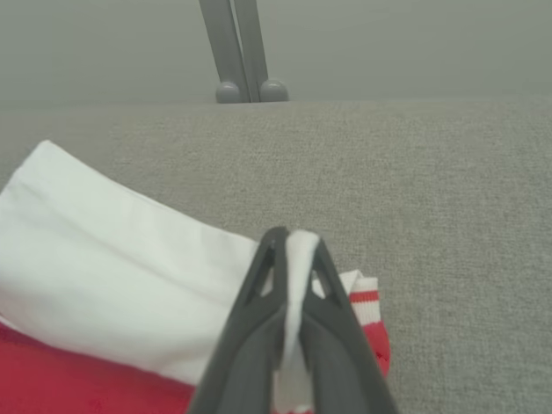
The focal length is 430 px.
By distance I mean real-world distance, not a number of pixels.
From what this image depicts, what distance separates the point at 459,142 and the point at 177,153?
180 mm

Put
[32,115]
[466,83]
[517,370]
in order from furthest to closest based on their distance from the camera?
1. [466,83]
2. [32,115]
3. [517,370]

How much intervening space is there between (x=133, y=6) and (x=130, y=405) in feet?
1.877

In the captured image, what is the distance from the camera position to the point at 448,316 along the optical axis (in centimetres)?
17.5

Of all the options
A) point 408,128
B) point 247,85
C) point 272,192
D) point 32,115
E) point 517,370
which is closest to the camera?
point 517,370

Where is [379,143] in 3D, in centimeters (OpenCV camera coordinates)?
(6.6, -4.0, 27.5)

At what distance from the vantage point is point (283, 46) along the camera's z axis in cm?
58.9

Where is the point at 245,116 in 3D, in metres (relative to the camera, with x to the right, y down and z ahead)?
(-0.023, -0.068, 0.328)

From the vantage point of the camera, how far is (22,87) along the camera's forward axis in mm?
724

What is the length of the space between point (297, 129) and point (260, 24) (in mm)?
335

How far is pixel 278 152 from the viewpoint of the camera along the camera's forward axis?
0.277 metres

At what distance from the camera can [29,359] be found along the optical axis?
0.174 meters

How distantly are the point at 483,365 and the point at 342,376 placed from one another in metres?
0.118

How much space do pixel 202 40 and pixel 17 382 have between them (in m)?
0.531

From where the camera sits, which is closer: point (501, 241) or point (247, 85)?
point (501, 241)

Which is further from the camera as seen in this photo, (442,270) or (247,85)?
(247,85)

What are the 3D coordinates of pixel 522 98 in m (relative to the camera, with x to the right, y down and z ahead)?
(0.176, -0.077, 0.308)

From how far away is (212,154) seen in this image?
284 millimetres

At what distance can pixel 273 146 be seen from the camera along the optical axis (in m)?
0.284

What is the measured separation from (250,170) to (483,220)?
131mm

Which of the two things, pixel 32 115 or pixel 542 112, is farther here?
pixel 32 115

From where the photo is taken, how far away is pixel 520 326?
0.169 m

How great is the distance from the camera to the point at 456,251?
0.199 m
